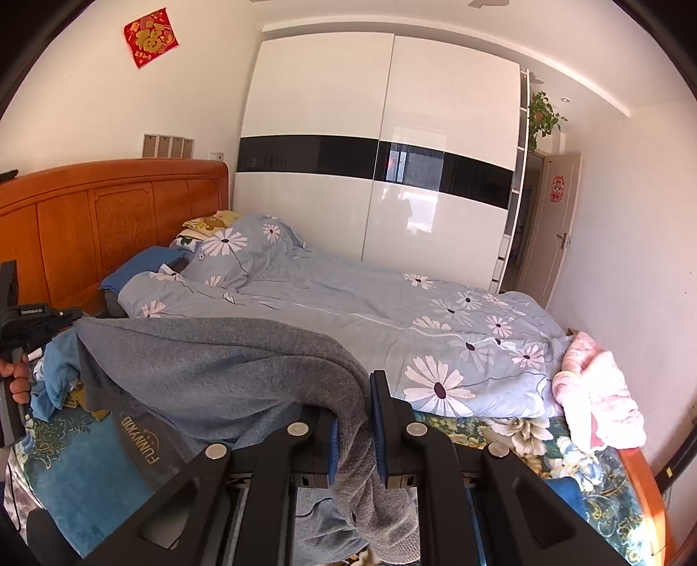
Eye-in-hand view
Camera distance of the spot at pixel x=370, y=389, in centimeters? 10.7 cm.
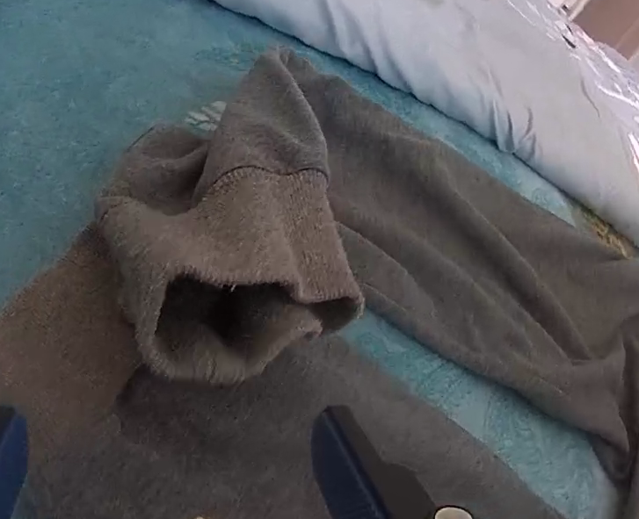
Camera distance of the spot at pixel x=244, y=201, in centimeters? 19.1 cm.
